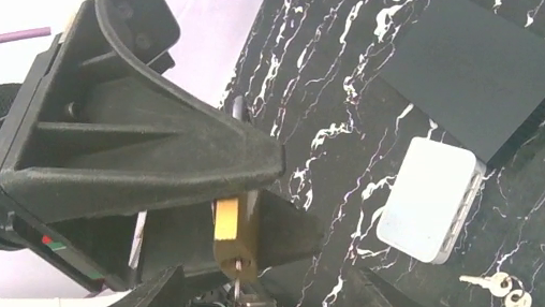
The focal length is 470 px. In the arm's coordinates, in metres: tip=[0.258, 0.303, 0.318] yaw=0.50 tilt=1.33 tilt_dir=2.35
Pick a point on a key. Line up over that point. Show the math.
Key: at (237, 274)
Where the gripper would land: (246, 268)
Offset right in the picture ≈ -0.006 m
Offset up in the picture ≈ 0.000 m
Picture right, in the arm's axes = (cos(yaw), sin(yaw)) = (cos(0.50), sin(0.50)) = (0.878, 0.479)
Picture up, in the arm's axes = (-sin(yaw), cos(yaw)) = (-0.479, 0.878)
Move = offset right × picture right + offset up × picture up = -0.006 × (0.878, 0.479) + 0.000 × (-0.479, 0.878) = (-0.005, -0.003) m
New position = tip + move = (0.258, 0.303) + (-0.005, -0.003) = (0.253, 0.300) m
Length of the move = √((-0.005)² + (-0.003)²) = 0.006 m
Lined up before moving (within 0.02 m)? 0.006 < 0.02, so yes
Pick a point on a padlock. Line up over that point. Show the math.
Padlock: at (229, 233)
Where the gripper would land: (246, 268)
Offset right in the picture ≈ 0.011 m (as if seen from straight overhead; perspective puts the point's pixel left of the landing spot)
Offset up in the picture ≈ 0.007 m
Picture right, in the arm's axes = (cos(yaw), sin(yaw)) = (cos(0.50), sin(0.50)) = (0.878, 0.479)
Picture up, in the arm's axes = (-sin(yaw), cos(yaw)) = (-0.479, 0.878)
Move = offset right × picture right + offset up × picture up = 0.011 × (0.878, 0.479) + 0.007 × (-0.479, 0.878) = (0.006, 0.011) m
New position = tip + move = (0.258, 0.303) + (0.006, 0.011) = (0.264, 0.314) m
Length of the move = √(0.006² + 0.011²) = 0.013 m
Lined up before moving (within 0.02 m)? 0.013 < 0.02, so yes
